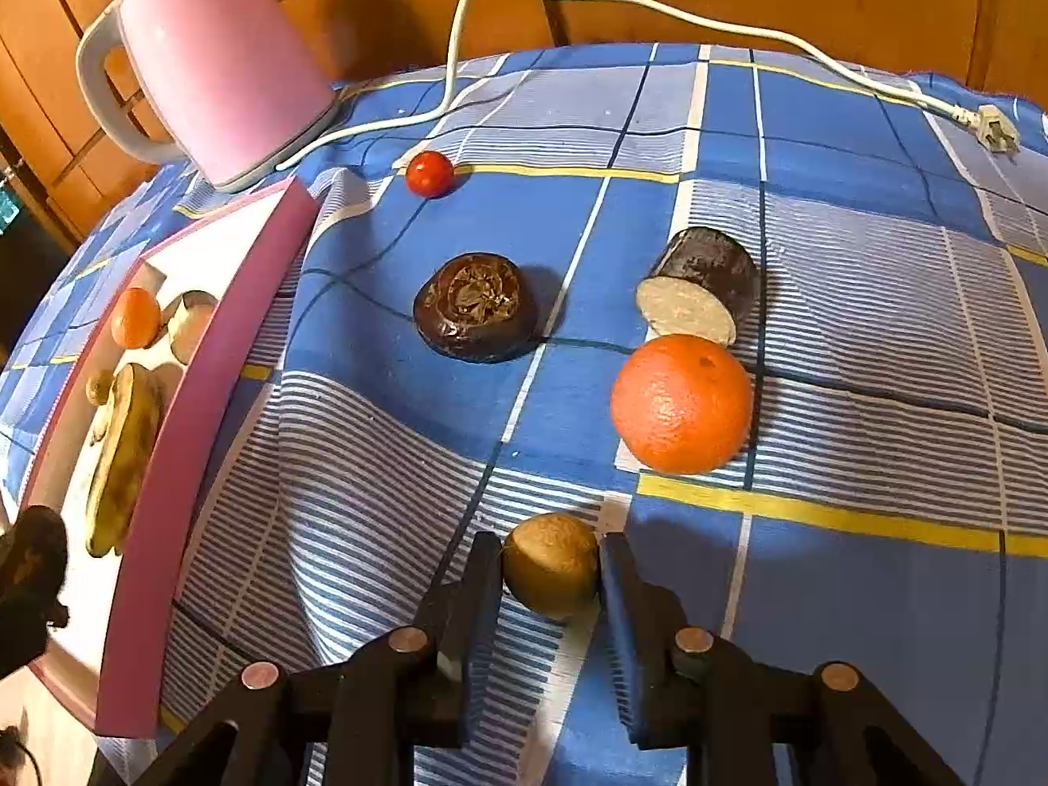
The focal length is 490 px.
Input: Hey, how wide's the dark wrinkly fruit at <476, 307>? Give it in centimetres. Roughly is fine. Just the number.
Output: 4
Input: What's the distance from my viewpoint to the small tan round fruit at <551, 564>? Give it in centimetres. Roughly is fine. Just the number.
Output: 11
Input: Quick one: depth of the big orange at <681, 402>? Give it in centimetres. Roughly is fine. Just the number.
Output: 12
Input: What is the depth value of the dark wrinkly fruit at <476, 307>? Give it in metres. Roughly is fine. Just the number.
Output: 0.16
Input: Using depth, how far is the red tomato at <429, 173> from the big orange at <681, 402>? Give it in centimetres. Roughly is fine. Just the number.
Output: 19
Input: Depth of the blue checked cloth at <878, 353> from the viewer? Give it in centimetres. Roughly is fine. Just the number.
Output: 15
